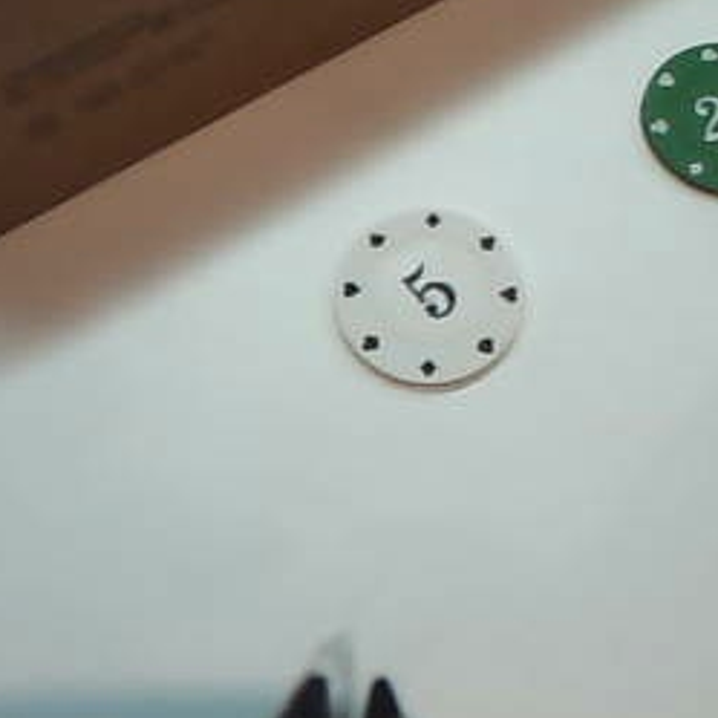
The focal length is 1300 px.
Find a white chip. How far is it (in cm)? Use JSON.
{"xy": [428, 289], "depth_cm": 26.5}
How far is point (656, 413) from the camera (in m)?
0.26
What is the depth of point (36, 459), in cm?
24.7
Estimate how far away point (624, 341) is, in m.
0.26
